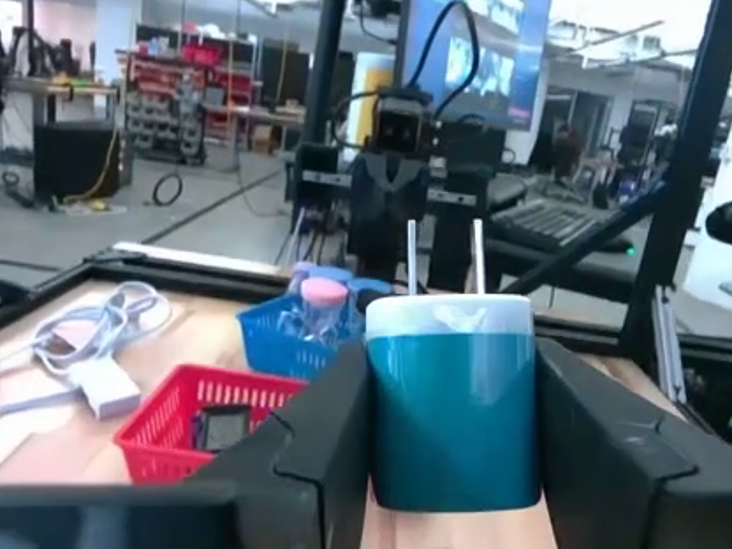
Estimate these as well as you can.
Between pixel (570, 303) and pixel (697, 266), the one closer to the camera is pixel (570, 303).
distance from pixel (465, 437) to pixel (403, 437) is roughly one centimetre
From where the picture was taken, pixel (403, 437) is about nine centimetres away.
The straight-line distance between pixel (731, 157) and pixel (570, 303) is three hundred twenty-six centimetres.
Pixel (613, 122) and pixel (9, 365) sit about four hundred sixty-five centimetres from each other.
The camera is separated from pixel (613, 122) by four hundred thirty-seven centimetres.
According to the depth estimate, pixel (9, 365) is fifty-three centimetres from the camera.
